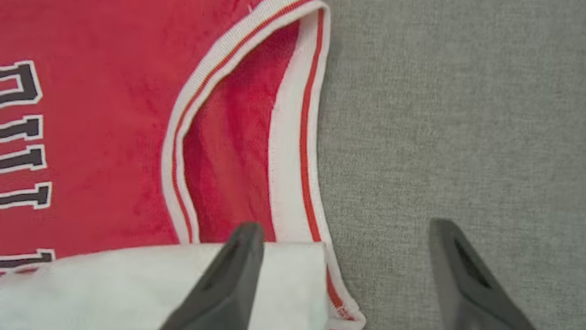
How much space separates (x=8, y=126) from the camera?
240 millimetres

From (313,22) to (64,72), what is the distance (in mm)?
138

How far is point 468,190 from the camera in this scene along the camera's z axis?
17.7 centimetres

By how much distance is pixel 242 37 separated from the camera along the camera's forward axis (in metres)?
0.20

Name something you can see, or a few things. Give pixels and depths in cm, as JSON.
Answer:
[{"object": "garment", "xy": [66, 131], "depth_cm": 23.0}]

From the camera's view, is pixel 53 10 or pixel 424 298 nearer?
pixel 424 298

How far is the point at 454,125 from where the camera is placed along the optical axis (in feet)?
0.61

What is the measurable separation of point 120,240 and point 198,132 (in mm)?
66

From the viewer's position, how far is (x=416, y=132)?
0.616 feet

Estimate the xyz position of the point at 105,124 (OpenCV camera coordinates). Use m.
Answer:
(-0.096, -0.020, 0.225)

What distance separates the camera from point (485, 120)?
0.18 m

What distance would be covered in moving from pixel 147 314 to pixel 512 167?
0.543 ft

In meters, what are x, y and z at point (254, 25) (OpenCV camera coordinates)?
(-0.018, -0.063, 0.198)

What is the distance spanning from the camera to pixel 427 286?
6.76 inches

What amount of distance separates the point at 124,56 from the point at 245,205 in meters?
0.11

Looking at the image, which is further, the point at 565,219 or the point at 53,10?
the point at 53,10

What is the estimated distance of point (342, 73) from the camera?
20.2 centimetres
